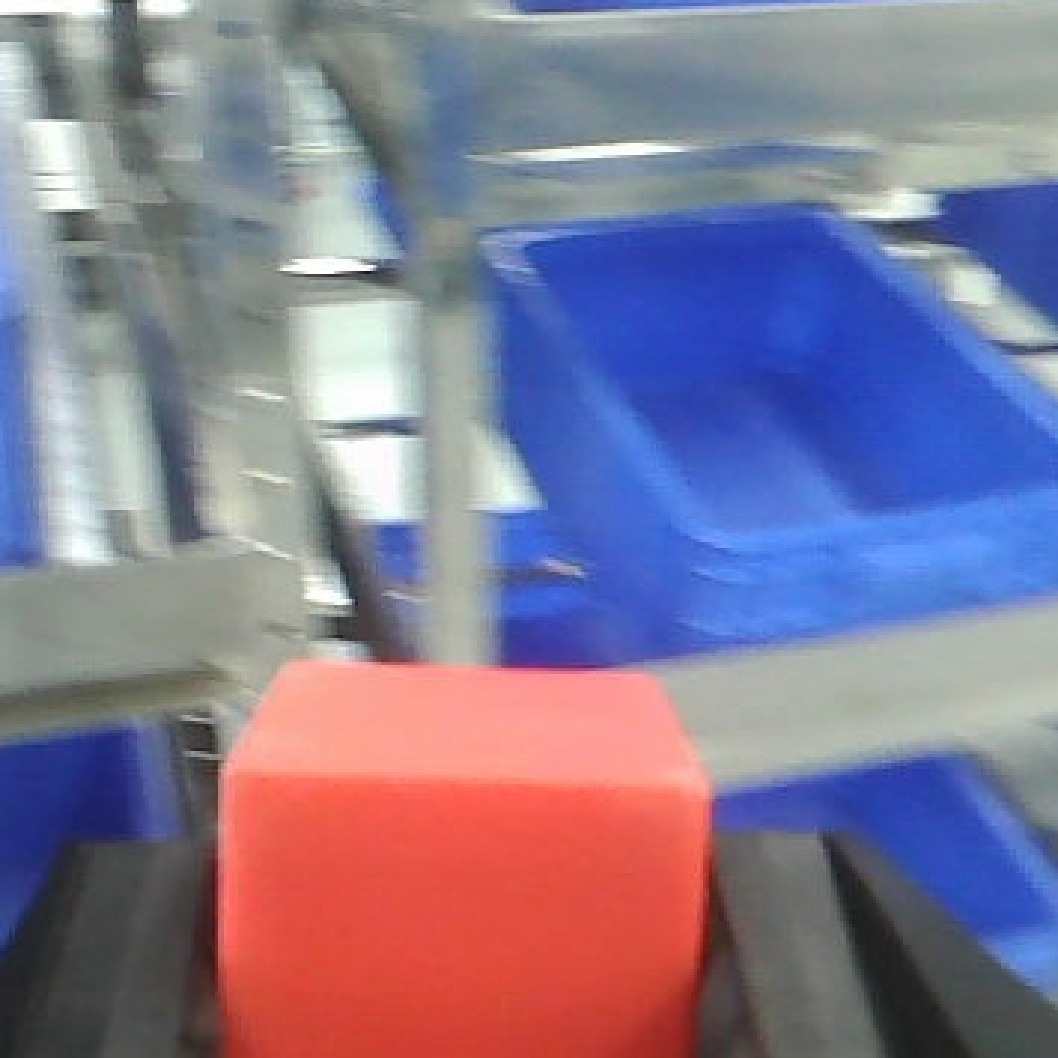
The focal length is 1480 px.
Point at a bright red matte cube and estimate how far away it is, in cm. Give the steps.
Pixel: (460, 919)
Edge pixels: (219, 936), (702, 954)
Span in the image = √((702 − 219)² + (954 − 936)²) = 483 px
Real span ≈ 3.3 cm
Depth = focal length × real span ÷ span in the image = 1480 × 3.3 ÷ 483 = 10.1 cm
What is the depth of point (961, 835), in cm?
124.0
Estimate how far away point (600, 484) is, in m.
1.077
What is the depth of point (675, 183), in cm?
74.2
